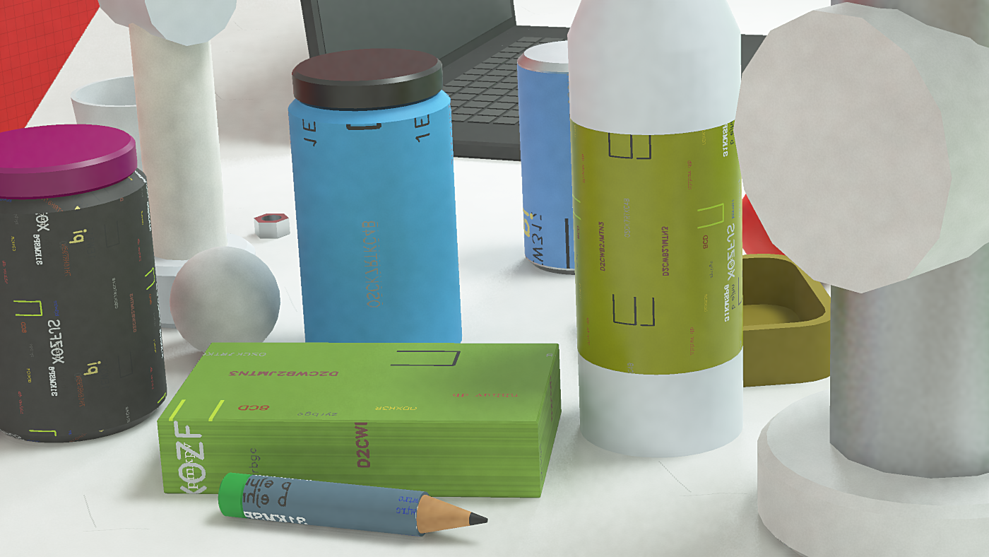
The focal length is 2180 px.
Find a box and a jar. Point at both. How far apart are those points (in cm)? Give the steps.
Box: at (367, 416), depth ≈ 94.9 cm
Jar: at (375, 198), depth ≈ 105.9 cm
Gap across the image ≈ 9.9 cm
Depth gap = 105.9 − 94.9 = 11.0 cm
Distance = √(gap across the image² + depth gap²) = √(9.9² + 11.0²) = 14.8 cm
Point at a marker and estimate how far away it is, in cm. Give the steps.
Position in the image: (339, 505)
Edge pixels: (218, 493), (487, 520)
Size in pixels = √((487 − 218)² + (520 − 493)²) = 270 px
Actual size ≈ 11.9 cm
Depth = focal length × actual size ÷ size in pixels = 2180 × 11.9 ÷ 270 = 96.1 cm
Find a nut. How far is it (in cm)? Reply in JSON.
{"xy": [272, 225], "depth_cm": 131.9}
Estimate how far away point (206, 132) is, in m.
1.161
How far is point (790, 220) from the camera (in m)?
0.853
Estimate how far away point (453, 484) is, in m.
0.949
